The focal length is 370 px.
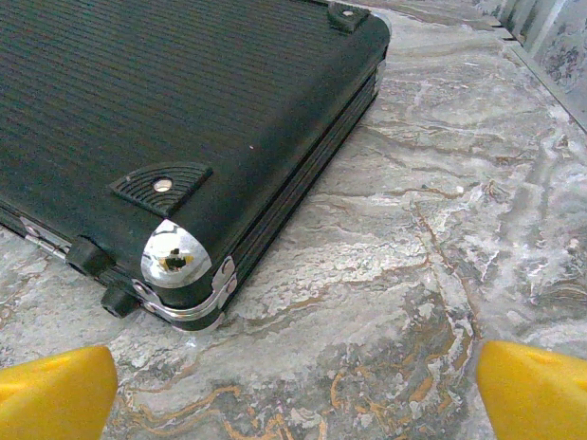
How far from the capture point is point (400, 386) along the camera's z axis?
0.147m

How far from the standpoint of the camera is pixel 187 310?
0.130 metres

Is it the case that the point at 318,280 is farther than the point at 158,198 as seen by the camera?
Yes

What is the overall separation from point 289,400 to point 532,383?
3.65 inches

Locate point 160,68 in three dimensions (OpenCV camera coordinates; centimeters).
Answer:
(-6.2, -7.1, 17.3)

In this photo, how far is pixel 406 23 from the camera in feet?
1.175

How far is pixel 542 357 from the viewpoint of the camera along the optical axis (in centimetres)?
8.0

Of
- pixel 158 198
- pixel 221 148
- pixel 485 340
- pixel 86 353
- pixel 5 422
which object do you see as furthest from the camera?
pixel 485 340

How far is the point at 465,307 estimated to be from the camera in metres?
0.170

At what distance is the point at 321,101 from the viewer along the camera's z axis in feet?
0.567

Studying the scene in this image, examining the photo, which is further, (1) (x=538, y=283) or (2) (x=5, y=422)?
(1) (x=538, y=283)

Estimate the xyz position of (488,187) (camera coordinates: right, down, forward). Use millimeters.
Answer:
(117, -20, 220)

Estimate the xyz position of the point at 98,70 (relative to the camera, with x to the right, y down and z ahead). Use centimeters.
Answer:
(-9.0, -6.9, 17.0)

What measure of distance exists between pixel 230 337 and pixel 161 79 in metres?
0.119

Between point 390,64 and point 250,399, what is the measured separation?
0.907 ft

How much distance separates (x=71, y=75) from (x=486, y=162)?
234mm

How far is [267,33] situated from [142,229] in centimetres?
13.8

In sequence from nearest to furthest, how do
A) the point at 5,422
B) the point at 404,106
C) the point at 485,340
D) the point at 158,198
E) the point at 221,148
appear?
the point at 5,422 → the point at 158,198 → the point at 221,148 → the point at 485,340 → the point at 404,106

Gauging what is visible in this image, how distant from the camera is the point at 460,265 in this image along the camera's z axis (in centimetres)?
18.4

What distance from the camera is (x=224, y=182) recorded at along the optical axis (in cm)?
13.0

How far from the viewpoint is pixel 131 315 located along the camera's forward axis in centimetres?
16.2

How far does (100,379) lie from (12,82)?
144 mm
